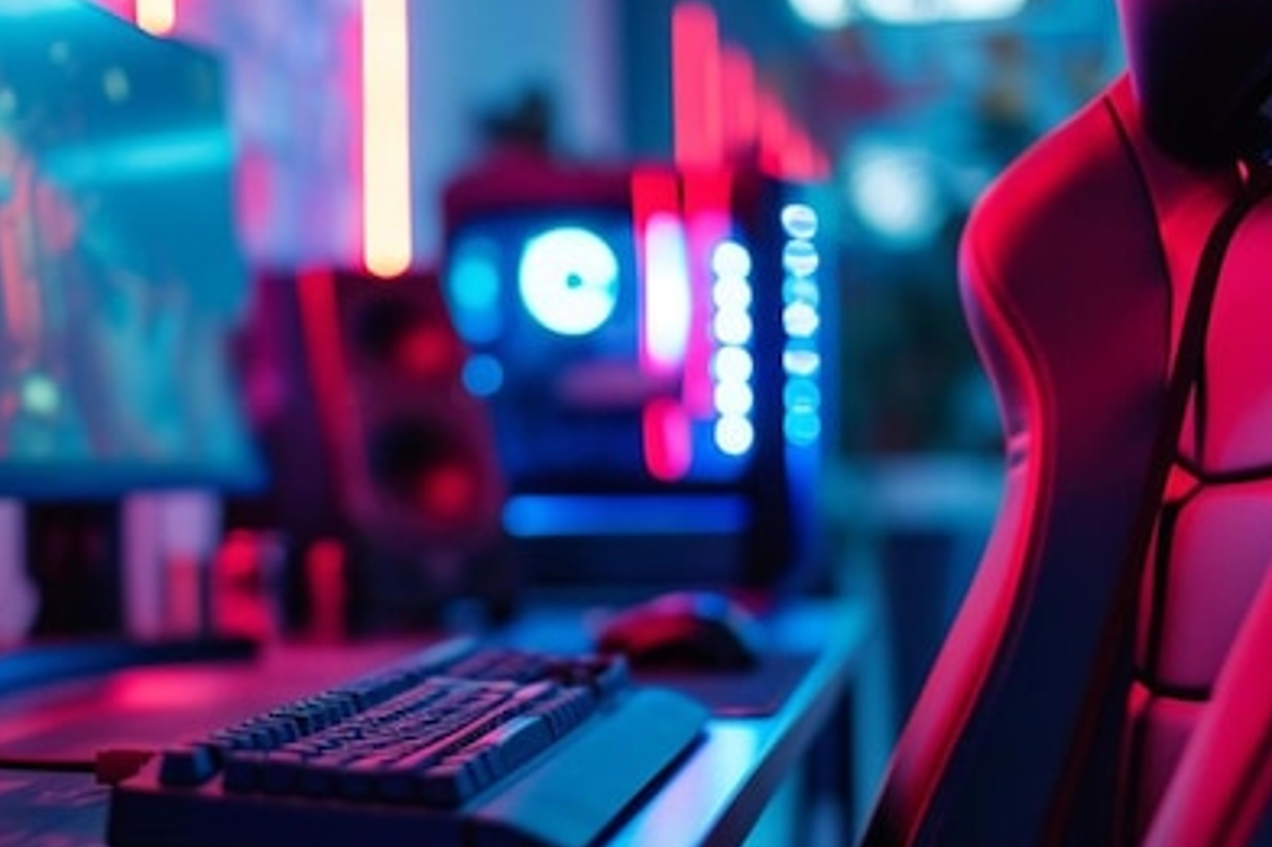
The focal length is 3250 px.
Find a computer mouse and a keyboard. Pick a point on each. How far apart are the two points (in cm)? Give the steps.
Computer mouse: at (683, 634), depth ≈ 206.6 cm
Keyboard: at (420, 764), depth ≈ 141.8 cm
Difference in the image plane ≈ 15.8 cm
Depth difference = 206.6 - 141.8 = 64.8 cm
Total distance = sqrt(difference in the image plane^2 + depth difference^2) = sqrt(15.8^2 + 64.8^2) = 66.7 cm
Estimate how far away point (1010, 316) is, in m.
1.653
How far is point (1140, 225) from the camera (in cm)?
165.1
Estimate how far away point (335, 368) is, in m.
2.491
